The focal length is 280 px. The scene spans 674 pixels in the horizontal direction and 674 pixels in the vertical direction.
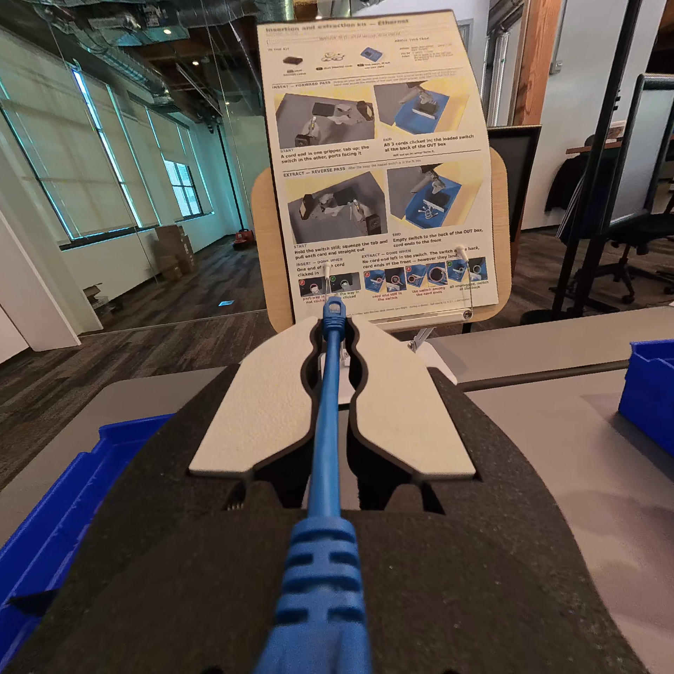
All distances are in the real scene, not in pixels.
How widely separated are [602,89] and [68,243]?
7333mm

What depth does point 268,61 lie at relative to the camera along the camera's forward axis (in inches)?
15.03

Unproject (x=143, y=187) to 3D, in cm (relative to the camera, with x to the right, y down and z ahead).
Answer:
(-337.8, -260.1, 492.5)

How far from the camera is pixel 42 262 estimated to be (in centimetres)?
255.8

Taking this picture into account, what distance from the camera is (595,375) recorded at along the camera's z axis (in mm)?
453

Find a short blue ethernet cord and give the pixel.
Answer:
(328, 419)

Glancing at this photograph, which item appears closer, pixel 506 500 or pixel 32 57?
pixel 506 500

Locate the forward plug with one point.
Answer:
(334, 308)

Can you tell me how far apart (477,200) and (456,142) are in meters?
0.080

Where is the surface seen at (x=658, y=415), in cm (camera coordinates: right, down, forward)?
(37.1, 9.0, 32.6)

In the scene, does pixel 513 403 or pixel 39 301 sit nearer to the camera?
pixel 513 403

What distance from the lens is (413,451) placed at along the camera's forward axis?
0.068 m

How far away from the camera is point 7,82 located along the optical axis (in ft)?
9.318

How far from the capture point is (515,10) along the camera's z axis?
2.981 metres

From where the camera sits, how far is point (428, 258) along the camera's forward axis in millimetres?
384

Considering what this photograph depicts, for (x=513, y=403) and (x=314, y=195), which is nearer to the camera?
(x=314, y=195)

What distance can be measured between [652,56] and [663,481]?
7.641 m

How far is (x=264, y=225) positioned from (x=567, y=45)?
5.901 m

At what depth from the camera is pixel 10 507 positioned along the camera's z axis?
34.7 cm
